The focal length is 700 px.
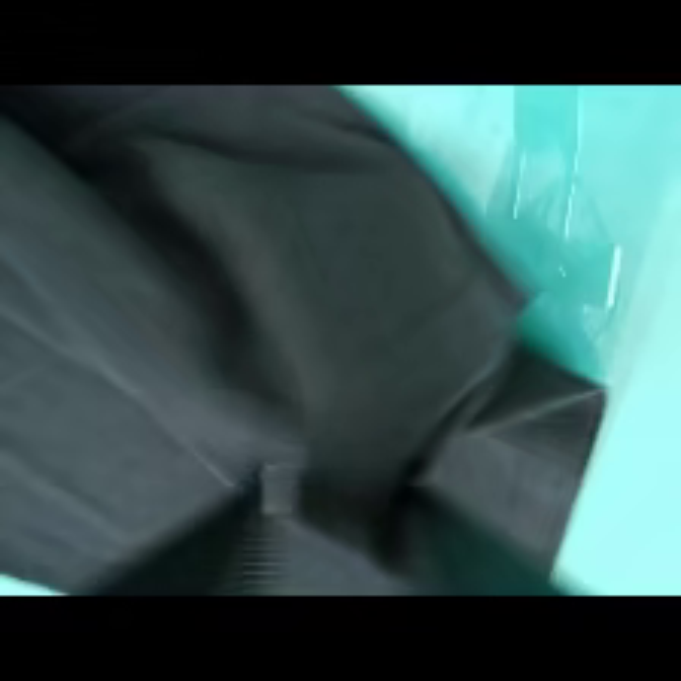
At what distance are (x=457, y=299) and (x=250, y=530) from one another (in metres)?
0.14

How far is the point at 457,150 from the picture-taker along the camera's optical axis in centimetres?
23.9

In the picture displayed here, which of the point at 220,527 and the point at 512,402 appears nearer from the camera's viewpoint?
the point at 220,527

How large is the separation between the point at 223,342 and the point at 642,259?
0.496 feet

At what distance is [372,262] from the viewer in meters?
0.24

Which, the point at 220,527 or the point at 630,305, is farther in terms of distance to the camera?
the point at 630,305

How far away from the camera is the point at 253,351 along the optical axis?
0.25 m

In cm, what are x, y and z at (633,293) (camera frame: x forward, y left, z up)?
(25.0, -12.1, 3.1)

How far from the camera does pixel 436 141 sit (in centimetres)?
23.8

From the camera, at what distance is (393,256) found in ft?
0.79

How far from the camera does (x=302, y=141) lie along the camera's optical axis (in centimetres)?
23.5

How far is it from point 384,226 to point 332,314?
0.116ft

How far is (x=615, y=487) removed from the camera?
275 mm

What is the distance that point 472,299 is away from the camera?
0.796ft

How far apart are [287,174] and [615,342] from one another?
0.442ft

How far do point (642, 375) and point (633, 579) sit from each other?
8.8 centimetres

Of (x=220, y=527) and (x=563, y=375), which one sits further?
(x=563, y=375)

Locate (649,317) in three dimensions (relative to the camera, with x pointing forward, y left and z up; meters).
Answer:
(0.252, -0.127, 0.022)

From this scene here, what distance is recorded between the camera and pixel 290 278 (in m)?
0.24

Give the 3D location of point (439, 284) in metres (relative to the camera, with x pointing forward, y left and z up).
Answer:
(0.241, -0.050, 0.033)
